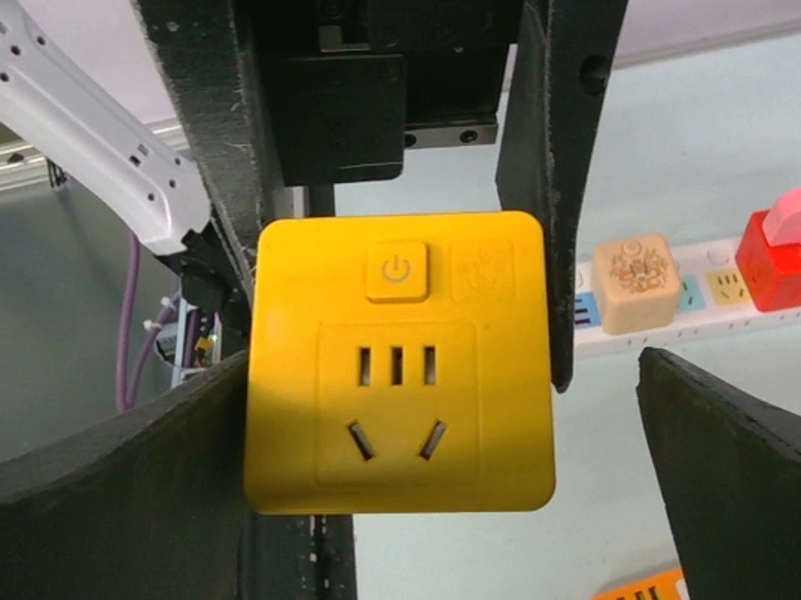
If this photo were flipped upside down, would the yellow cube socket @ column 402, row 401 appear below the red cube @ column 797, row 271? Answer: No
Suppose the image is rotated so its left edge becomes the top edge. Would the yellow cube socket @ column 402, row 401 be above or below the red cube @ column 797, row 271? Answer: Above
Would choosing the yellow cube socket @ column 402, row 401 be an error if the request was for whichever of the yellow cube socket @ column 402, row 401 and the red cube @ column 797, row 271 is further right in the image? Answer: Yes
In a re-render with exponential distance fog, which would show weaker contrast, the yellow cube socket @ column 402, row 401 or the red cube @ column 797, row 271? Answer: The red cube
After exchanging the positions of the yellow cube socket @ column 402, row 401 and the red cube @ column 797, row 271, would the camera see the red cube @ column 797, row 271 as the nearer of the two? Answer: Yes
